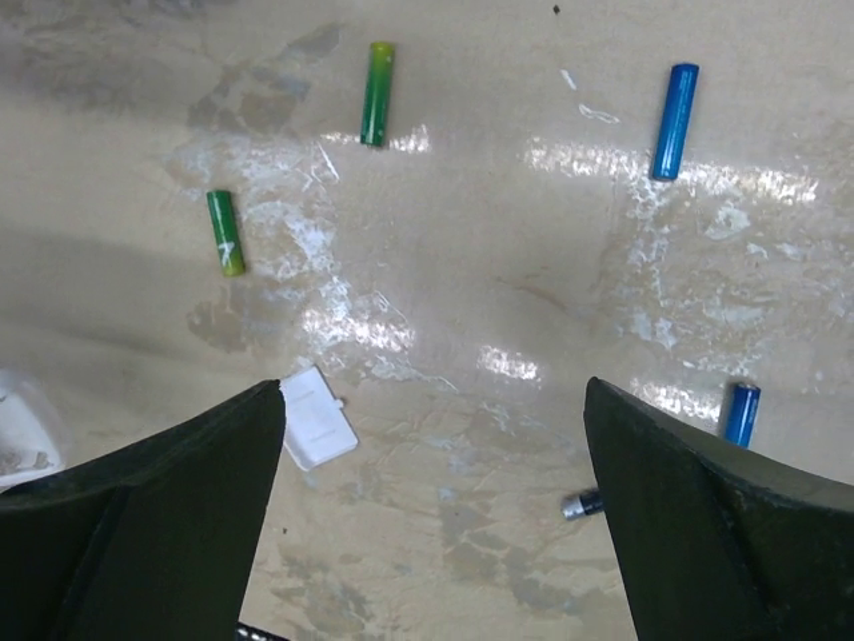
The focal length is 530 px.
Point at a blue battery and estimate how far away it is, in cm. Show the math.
Pixel: (683, 76)
Edges: (663, 179), (686, 62)
Size in the image = √((686 − 663)² + (179 − 62)²) = 119 px
True size ≈ 4.4 cm
Depth = focal length × true size / size in the image = 530 × 4.4 / 119 = 19.6 cm
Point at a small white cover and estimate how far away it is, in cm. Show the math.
Pixel: (318, 433)
Edges: (292, 376), (328, 460)
Size in the image = √((328 − 292)² + (460 − 376)²) = 91 px
True size ≈ 4.8 cm
Depth = focal length × true size / size in the image = 530 × 4.8 / 91 = 28.0 cm
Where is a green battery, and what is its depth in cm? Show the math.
Pixel: (378, 90)
Edges: (372, 144), (383, 42)
Size in the image = √((383 − 372)² + (144 − 42)²) = 103 px
True size ≈ 4.3 cm
Depth = focal length × true size / size in the image = 530 × 4.3 / 103 = 22.1 cm
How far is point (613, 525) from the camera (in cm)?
12.4
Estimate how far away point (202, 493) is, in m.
0.097
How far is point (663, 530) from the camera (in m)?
0.096
